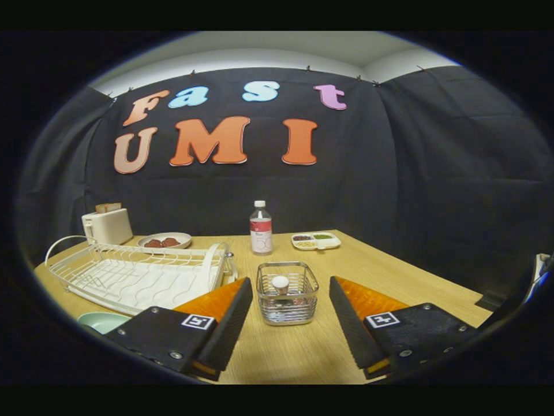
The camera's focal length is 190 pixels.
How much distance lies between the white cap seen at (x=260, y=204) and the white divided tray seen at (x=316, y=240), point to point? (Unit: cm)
Roughly 24.1 centimetres

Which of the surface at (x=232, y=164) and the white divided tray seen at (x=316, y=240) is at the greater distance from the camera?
The surface at (x=232, y=164)

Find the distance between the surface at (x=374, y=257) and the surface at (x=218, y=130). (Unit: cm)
Roughly 78.7 centimetres

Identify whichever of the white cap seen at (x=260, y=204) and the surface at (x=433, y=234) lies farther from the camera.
The surface at (x=433, y=234)

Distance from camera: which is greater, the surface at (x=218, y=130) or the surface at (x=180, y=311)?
The surface at (x=218, y=130)

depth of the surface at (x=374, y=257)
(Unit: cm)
Roughly 45.7 centimetres

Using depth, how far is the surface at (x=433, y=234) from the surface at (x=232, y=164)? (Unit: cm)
Roughly 98.4 centimetres

